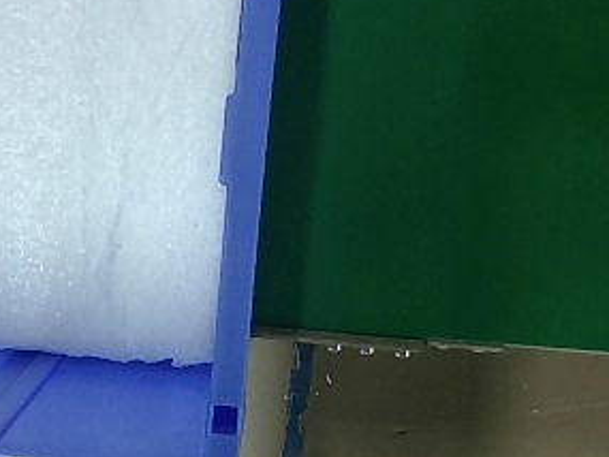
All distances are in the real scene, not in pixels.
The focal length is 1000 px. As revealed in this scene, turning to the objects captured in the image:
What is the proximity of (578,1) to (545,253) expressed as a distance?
0.10 m

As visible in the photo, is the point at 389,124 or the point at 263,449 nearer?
the point at 389,124

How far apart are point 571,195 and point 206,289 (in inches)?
6.35

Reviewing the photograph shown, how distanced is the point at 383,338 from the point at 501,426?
0.11 m

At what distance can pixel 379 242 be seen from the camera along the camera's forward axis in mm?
414

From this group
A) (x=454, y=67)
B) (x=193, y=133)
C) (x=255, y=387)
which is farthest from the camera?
(x=255, y=387)

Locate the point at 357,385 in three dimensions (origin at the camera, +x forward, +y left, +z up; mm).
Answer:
(481, -26, -76)

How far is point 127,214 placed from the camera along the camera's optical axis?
0.44 m

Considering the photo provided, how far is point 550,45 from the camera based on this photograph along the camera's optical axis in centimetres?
40.8

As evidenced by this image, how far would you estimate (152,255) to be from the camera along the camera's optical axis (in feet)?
1.45

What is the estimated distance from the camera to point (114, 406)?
0.40 m

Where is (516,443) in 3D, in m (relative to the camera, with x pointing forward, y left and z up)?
(0.489, -0.103, -0.105)

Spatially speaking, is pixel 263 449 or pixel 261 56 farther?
pixel 263 449

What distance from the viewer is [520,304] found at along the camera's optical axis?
16.45 inches

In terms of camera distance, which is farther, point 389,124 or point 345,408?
point 345,408

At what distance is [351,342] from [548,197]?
100 mm

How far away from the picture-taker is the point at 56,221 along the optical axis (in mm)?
438

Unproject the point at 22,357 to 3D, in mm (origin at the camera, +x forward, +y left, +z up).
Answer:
(445, 128, -59)

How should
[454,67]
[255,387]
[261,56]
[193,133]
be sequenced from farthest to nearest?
[255,387] > [193,133] > [454,67] > [261,56]

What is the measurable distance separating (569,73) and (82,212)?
214 millimetres

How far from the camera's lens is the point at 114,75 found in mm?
432

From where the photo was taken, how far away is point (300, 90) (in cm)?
40.6

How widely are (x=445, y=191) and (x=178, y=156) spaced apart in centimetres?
11.6
